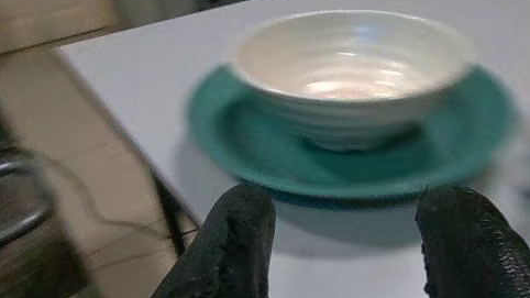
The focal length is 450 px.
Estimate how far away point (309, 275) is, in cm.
23.5
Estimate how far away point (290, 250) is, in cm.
24.9
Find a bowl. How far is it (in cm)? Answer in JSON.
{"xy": [351, 77], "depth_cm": 34.3}
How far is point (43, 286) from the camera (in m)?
0.679
